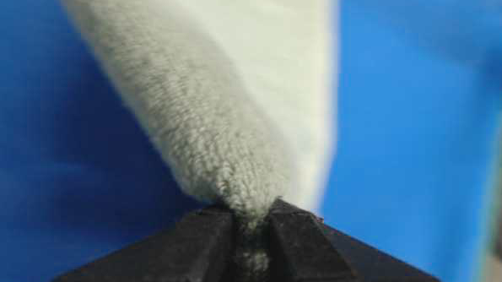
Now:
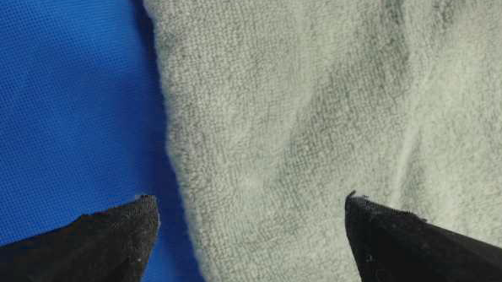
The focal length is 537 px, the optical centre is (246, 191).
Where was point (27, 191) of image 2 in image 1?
out of view
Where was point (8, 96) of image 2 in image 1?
out of view
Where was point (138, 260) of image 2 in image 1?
on the gripper
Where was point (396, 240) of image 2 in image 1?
on the gripper
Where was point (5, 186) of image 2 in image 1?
out of view
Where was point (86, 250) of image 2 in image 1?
on the gripper
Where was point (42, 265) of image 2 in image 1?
on the gripper
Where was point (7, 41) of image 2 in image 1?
out of view
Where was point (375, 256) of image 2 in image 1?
on the gripper
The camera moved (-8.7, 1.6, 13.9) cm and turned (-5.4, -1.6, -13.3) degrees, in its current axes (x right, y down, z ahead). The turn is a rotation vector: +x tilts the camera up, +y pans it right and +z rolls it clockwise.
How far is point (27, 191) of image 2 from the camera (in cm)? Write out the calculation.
Same point in image 1: out of view, so can't triangulate
Depth ≈ 17.9 cm
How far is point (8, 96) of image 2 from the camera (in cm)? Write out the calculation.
Same point in image 1: out of view, so can't triangulate
Depth ≈ 17.6 cm
